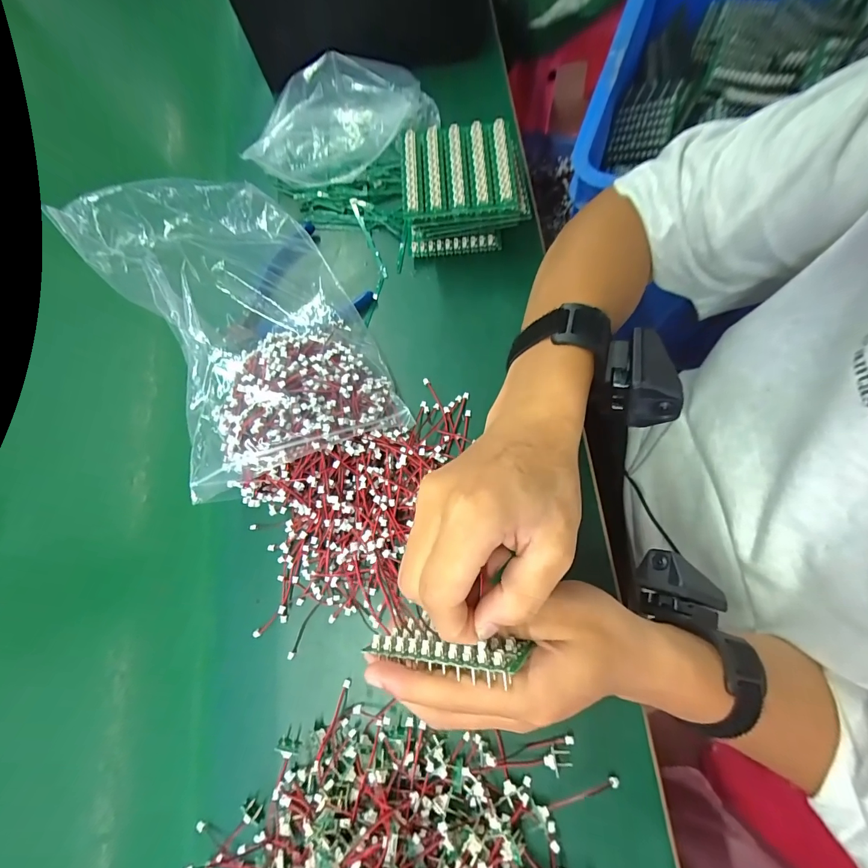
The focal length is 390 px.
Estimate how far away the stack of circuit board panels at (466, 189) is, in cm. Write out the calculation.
Opposite edges: (474, 120), (474, 253)
Actual size ≈ 11.5 cm
Size in the image = 253 - 120 = 133 px
Distance from the camera = focal length × actual size / size in the image = 390 × 11.5 / 133 = 33.7 cm
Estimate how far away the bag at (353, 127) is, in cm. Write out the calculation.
Opposite edges: (262, 170), (409, 71)
Actual size ≈ 16.4 cm
Size in the image = √((409 - 262)² + (170 - 71)²) = 177 px
Distance from the camera = focal length × actual size / size in the image = 390 × 16.4 / 177 = 36.1 cm
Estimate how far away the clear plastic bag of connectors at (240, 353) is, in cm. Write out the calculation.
Opposite edges: (140, 181), (286, 463)
Actual size ≈ 23.9 cm
Size in the image = √((286 - 140)² + (463 - 181)²) = 318 px
Distance from the camera = focal length × actual size / size in the image = 390 × 23.9 / 318 = 29.3 cm
